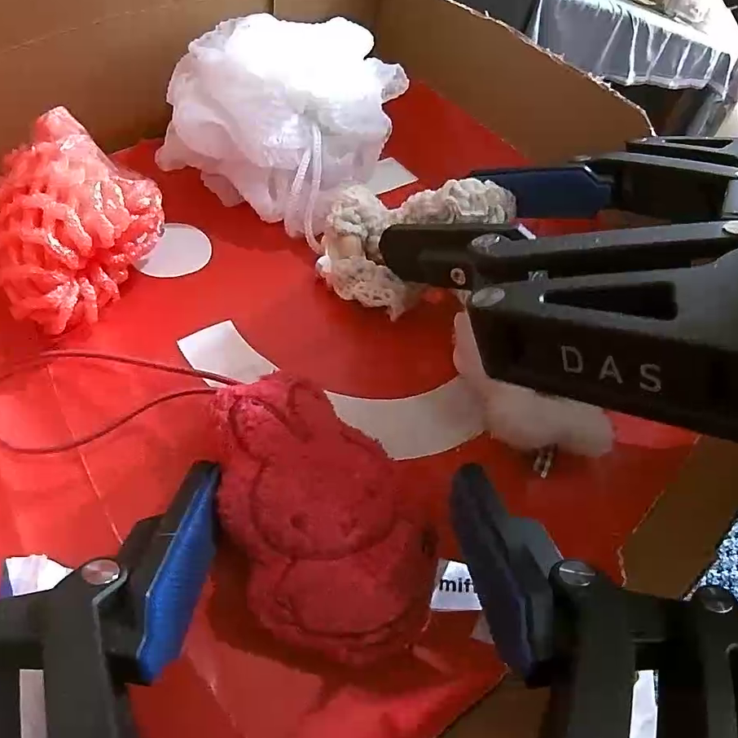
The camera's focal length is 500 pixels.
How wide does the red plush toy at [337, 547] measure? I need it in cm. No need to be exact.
4 cm.
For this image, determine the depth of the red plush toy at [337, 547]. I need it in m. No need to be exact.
0.10 m.
